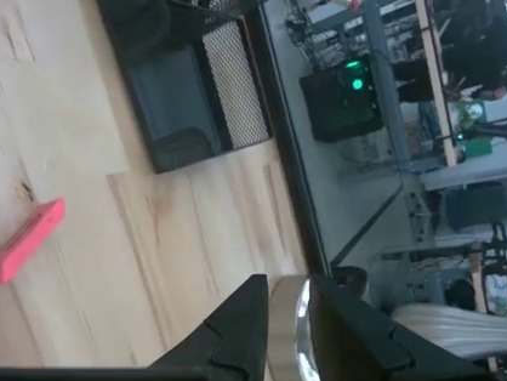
the organizer at (189,103) left-right relation to gripper	left
approach-axis distance from the jaw tips to the organizer at (189,103) (centimetres)	25
